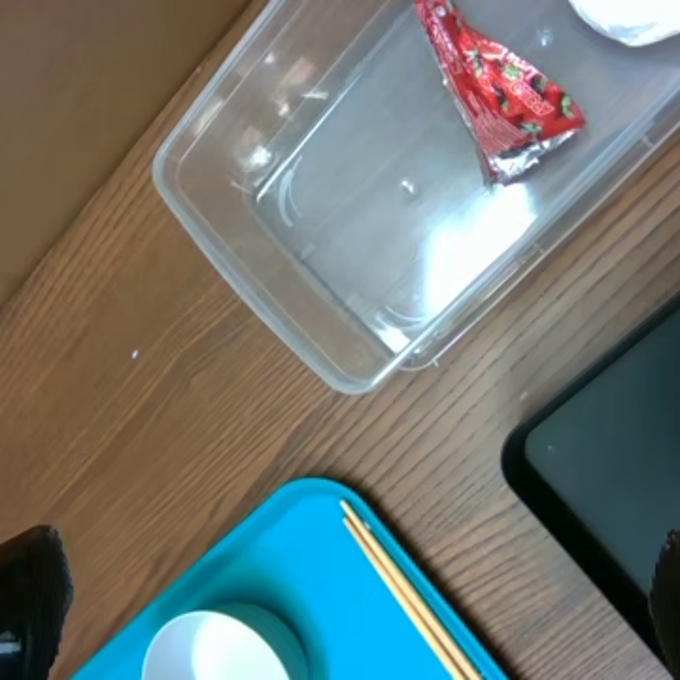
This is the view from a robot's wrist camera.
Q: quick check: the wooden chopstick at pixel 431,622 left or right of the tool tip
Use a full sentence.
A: The wooden chopstick at pixel 431,622 is positioned to the gripper's right.
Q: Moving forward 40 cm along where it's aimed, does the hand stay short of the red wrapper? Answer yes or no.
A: no
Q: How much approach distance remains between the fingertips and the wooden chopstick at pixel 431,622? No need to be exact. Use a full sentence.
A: Along where the gripper points, the separation between its tips and the wooden chopstick at pixel 431,622 is 21 cm.
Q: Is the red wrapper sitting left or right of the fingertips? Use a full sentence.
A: In the photo, the red wrapper is found to the right of the gripper.
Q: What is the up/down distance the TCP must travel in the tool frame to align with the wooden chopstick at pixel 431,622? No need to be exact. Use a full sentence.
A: In end-effector coordinates, the vertical delta from the gripper's pointing axis to the wooden chopstick at pixel 431,622 is 26 cm down.
